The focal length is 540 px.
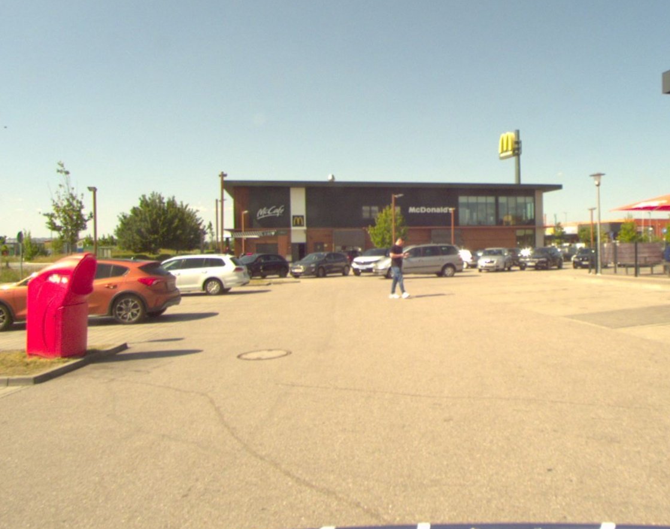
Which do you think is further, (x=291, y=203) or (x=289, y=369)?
(x=291, y=203)

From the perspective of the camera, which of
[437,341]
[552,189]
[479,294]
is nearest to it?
[437,341]

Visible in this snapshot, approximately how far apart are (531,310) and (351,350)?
547 centimetres

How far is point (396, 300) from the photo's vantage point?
1595 cm

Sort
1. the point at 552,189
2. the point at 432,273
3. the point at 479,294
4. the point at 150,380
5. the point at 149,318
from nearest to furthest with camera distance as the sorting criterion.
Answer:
1. the point at 150,380
2. the point at 149,318
3. the point at 479,294
4. the point at 432,273
5. the point at 552,189

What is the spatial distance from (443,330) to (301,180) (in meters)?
53.4

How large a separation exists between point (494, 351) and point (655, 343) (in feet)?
8.27

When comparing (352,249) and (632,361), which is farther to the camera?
(352,249)

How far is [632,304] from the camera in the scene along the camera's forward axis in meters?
12.2

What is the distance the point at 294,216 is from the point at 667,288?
52325mm

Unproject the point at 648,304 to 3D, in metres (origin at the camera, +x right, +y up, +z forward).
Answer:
(7.47, -0.96, 11.95)

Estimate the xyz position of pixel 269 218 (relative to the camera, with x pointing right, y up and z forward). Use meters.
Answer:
(-6.84, 5.22, 63.92)

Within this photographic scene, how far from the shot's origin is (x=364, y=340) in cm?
967

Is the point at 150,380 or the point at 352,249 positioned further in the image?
the point at 352,249

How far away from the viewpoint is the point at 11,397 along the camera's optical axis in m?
7.25

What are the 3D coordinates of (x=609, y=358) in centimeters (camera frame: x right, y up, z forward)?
(378, -130, 701)

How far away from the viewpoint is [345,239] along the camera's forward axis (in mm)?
63664

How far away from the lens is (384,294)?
1818cm

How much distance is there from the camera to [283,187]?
6389cm

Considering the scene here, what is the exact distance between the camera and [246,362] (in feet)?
28.0

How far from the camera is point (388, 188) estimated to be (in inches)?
2559

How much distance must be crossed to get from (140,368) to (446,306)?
7.84 m

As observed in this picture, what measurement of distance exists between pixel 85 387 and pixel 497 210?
210 ft
